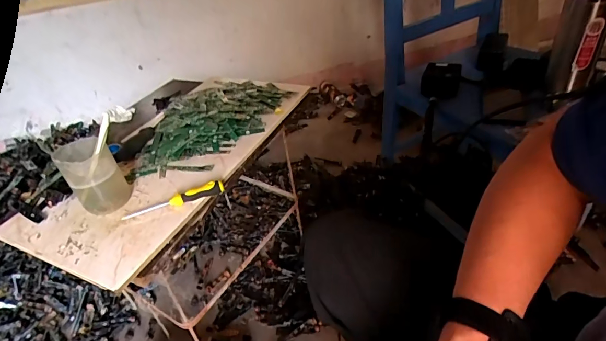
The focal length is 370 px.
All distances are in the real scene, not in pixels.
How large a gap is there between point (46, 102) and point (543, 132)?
1570mm

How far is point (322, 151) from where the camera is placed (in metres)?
1.299

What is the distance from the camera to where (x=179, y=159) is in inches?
26.32

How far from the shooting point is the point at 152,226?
21.87 inches

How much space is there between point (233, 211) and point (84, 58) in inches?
30.42

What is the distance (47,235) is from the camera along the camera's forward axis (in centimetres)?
55.4

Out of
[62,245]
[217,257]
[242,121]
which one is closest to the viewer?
[62,245]

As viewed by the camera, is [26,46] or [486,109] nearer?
[486,109]

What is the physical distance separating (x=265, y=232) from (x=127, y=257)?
595 millimetres

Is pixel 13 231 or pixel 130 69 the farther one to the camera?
pixel 130 69

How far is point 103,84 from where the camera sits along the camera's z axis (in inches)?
53.66

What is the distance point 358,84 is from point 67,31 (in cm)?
105.2

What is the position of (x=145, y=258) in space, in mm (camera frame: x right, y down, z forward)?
(-217, 121, 508)

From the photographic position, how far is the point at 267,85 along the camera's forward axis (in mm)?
839

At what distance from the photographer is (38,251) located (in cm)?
53.4

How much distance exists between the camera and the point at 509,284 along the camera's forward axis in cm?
30.3

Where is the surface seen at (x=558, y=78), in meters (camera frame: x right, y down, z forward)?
(0.485, -0.175, 0.701)

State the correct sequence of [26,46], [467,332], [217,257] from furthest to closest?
[26,46] → [217,257] → [467,332]

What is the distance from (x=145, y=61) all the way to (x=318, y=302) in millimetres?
1183

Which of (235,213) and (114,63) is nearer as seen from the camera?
(235,213)

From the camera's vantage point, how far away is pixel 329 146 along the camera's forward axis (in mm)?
1330

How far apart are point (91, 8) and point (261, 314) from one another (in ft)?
3.724

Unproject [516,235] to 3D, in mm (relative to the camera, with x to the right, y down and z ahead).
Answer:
(178, 54, 307)
